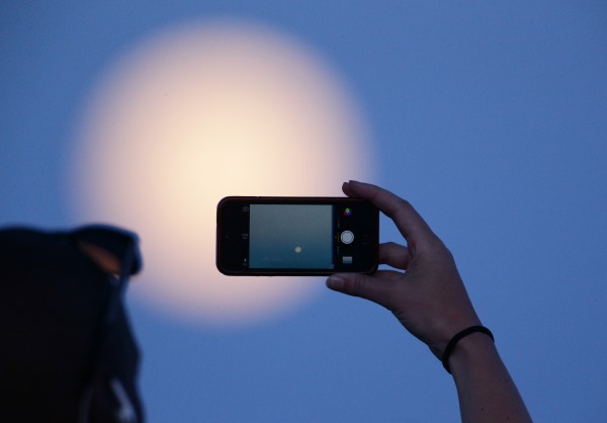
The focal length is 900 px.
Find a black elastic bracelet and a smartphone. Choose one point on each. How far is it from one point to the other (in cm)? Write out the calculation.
Black elastic bracelet: pixel (458, 338), depth ≈ 64.2 cm
Smartphone: pixel (296, 235), depth ≈ 74.2 cm
Gap across the image ≈ 13.6 cm
Depth gap = 74.2 − 64.2 = 10.0 cm
Straight-line distance = √(gap across the image² + depth gap²) = √(13.6² + 10.0²) = 16.9 cm
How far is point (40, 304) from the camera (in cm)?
46.0
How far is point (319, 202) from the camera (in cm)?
73.6
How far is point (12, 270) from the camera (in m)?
0.462
